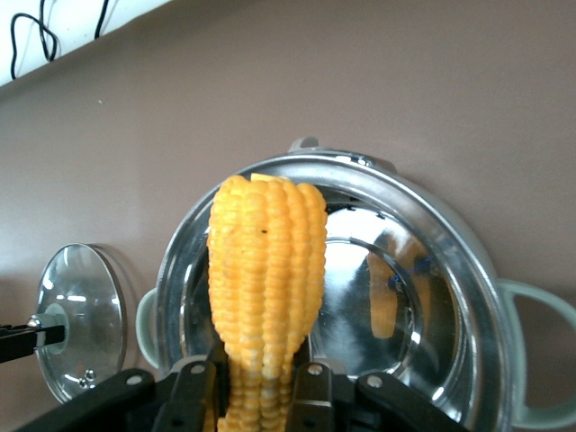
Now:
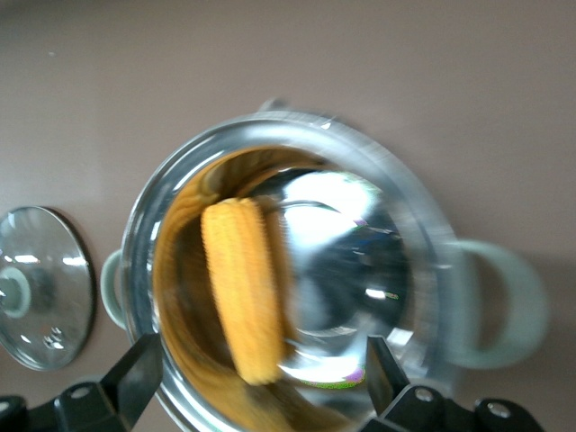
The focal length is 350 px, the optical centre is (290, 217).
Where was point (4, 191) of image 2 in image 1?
[53, 229]
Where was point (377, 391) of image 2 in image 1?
on the gripper
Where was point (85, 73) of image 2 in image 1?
[130, 116]
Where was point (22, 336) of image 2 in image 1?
[60, 373]
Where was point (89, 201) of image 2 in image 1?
[128, 238]
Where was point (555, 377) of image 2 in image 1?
out of view
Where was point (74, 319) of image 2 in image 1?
[106, 360]
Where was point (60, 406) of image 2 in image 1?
on the gripper
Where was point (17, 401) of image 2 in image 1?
on the gripper
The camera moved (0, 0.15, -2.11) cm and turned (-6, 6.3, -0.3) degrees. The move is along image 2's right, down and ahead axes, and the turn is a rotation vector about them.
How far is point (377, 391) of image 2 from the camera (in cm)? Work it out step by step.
Match in image 1: it moves with the camera, so can't triangulate
Estimated depth ≈ 12.8 cm
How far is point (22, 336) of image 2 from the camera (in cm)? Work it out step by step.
Match in image 1: (60, 373)
Lens distortion: small
Corrected for the turn = (60, 373) rotated by (6, -6.3, 0.3) degrees = (11, 340)
Disparity in x = 11 − 22 = -11 px
Pixels from centre = 11 − 290 = -279 px
Depth = (focal length × move right − pixels from centre × move ahead) / disparity = (350 × 0 − (-279) × (-2.11)) / (-11) = (0 − 588.69) / (-11) = -588.69 / (-11) = 53.5 cm
